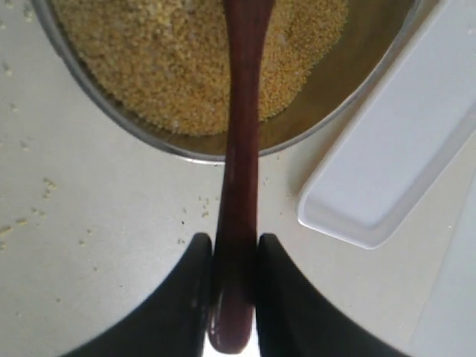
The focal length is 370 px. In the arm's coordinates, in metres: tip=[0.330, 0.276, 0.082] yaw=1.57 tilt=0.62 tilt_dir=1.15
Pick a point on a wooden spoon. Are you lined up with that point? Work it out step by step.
Wooden spoon: at (240, 149)
Going straight down, the gripper lands at: (136, 141)
Offset right in the image: about 0.005 m
Offset up in the image: about 0.039 m (as if seen from straight overhead; perspective puts the point's pixel below the landing spot)
Image right, in the arm's axes = (cos(yaw), sin(yaw)) = (cos(1.57), sin(1.57)) = (0.001, 1.000)
Image up, in the arm's axes = (-sin(yaw), cos(yaw)) = (-1.000, 0.001)
Move = offset right * image right + offset up * image up = 0.005 * (0.001, 1.000) + 0.039 * (-1.000, 0.001) = (-0.039, 0.005) m
Goal = tip + move = (0.330, 0.276) + (-0.039, 0.005) = (0.291, 0.281) m
Length of the move = sqrt((-0.039)^2 + 0.005^2) = 0.039 m
Lined up (within 0.02 m)? 0.039 >= 0.02, so no
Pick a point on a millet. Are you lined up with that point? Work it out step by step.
Millet: at (149, 67)
Going straight down, the gripper lands at: (136, 141)
Offset right in the image: about -0.008 m (as if seen from straight overhead; perspective puts the point's pixel right of the landing spot)
Offset up in the image: about 0.055 m
Image right, in the arm's axes = (cos(yaw), sin(yaw)) = (cos(1.57), sin(1.57)) = (0.001, 1.000)
Image up, in the arm's axes = (-sin(yaw), cos(yaw)) = (-1.000, 0.001)
Move = offset right * image right + offset up * image up = -0.008 * (0.001, 1.000) + 0.055 * (-1.000, 0.001) = (-0.055, -0.008) m
Goal = tip + move = (0.330, 0.276) + (-0.055, -0.008) = (0.275, 0.268) m
Length of the move = sqrt((-0.055)^2 + (-0.008)^2) = 0.056 m
Lined up (within 0.02 m)? 0.056 >= 0.02, so no
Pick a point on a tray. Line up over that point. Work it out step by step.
Tray: at (402, 164)
Going straight down, the gripper lands at: (136, 141)
Offset right in the image: about 0.249 m
Offset up in the image: about -0.101 m
Image right, in the arm's axes = (cos(yaw), sin(yaw)) = (cos(1.57), sin(1.57)) = (0.001, 1.000)
Image up, in the arm's axes = (-sin(yaw), cos(yaw)) = (-1.000, 0.001)
Move = offset right * image right + offset up * image up = 0.249 * (0.001, 1.000) + (-0.101) * (-1.000, 0.001) = (0.101, 0.249) m
Goal = tip + move = (0.330, 0.276) + (0.101, 0.249) = (0.431, 0.525) m
Length of the move = sqrt(0.101^2 + 0.249^2) = 0.269 m
Lined up before the move (within 0.02 m)? 0.269 >= 0.02, so no
